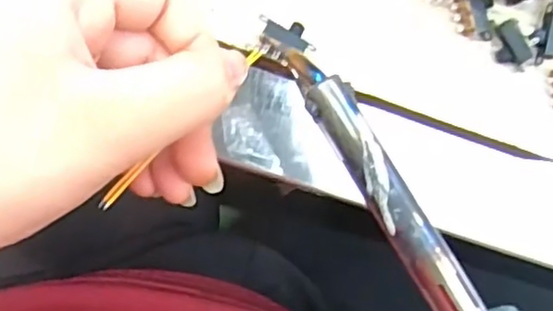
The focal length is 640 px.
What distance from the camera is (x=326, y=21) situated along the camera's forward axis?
9.03 inches

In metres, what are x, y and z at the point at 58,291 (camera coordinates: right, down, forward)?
(-0.105, 0.066, 0.305)

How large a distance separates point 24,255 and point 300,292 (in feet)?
0.495

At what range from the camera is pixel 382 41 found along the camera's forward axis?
0.236m

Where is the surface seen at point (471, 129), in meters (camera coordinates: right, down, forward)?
(0.074, -0.010, 0.245)

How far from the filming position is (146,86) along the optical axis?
18.0 centimetres

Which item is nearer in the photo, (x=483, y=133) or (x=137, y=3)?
(x=137, y=3)

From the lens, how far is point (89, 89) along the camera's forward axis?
17.1cm

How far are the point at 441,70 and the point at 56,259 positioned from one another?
0.720 feet

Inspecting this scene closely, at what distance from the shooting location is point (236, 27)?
0.229m

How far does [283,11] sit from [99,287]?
0.169 meters

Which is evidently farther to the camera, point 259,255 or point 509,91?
point 259,255

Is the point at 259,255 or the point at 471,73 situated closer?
the point at 471,73

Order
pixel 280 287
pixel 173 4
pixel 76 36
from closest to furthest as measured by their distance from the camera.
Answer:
pixel 76 36, pixel 173 4, pixel 280 287

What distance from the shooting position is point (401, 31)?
0.238m

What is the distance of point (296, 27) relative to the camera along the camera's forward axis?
0.226 metres

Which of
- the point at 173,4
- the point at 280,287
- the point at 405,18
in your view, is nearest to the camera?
the point at 173,4

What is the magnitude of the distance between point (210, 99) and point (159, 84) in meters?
0.015

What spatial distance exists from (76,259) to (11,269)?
0.121ft

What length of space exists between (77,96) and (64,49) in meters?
0.016

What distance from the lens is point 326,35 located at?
0.229 m

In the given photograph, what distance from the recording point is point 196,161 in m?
0.209

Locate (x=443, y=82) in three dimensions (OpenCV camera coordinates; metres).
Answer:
(0.063, -0.027, 0.243)
